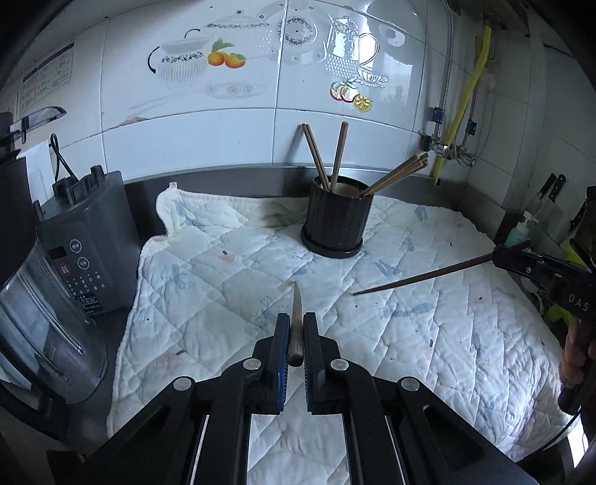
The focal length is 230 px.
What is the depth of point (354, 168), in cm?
44.3
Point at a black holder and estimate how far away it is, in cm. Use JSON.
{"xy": [332, 231], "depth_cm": 36.0}
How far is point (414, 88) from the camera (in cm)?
36.9
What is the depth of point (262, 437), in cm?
15.9
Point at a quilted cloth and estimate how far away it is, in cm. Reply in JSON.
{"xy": [214, 288], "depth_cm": 29.6}
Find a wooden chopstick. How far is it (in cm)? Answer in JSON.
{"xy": [307, 130], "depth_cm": 37.3}
